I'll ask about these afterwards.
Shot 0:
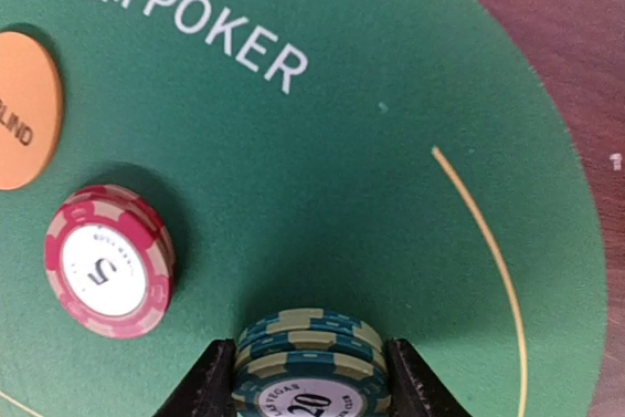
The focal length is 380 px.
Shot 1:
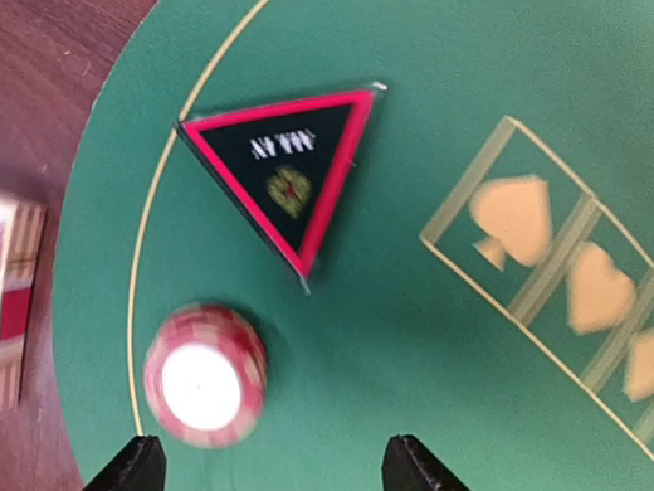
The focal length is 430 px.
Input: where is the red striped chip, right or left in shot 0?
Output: left
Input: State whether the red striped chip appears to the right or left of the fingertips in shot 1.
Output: left
